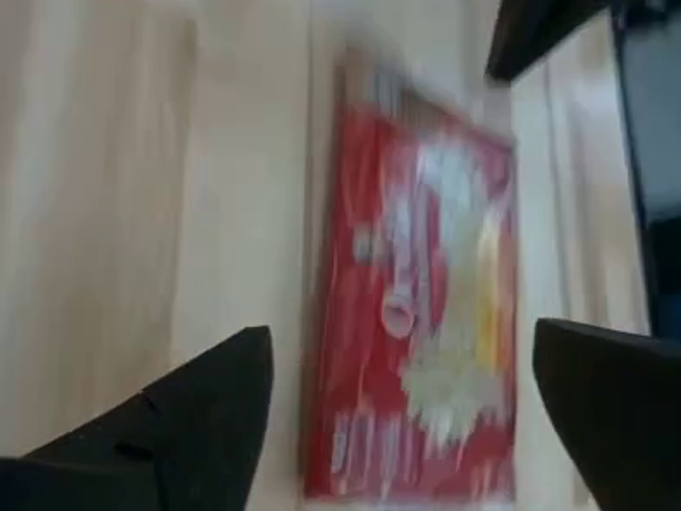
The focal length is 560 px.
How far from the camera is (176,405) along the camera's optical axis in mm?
74

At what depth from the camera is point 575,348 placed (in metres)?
0.09

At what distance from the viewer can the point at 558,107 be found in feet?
1.18

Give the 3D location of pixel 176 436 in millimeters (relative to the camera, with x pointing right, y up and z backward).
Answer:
(-20, -22, -69)

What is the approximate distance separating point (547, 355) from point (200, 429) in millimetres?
61

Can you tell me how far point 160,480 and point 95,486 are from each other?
0.49 inches

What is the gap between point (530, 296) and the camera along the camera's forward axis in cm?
29.6

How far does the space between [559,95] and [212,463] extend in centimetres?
35.7

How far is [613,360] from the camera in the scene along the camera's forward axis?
7.8 centimetres

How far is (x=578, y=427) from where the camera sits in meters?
0.09

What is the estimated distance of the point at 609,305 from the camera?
350 millimetres

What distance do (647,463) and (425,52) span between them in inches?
9.53

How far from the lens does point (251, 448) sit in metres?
0.10

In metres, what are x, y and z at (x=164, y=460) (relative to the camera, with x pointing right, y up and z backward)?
(-0.021, -0.024, -0.066)

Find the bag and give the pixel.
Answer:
(417, 332)
